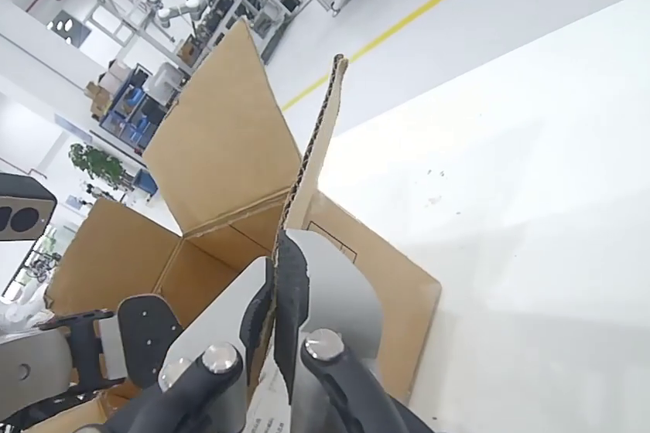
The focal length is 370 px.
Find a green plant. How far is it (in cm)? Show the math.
Location: (100, 165)
Endpoints: (69, 153), (124, 175)
Apparent size = √((124 − 69)² + (175 − 153)²) = 59 px
Physical size ≈ 114.4 cm
Distance = focal length × physical size ÷ apparent size = 370 × 114.4 ÷ 59 = 717.4 cm
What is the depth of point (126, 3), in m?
5.43
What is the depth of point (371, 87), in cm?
211.7
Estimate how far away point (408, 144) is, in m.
0.47
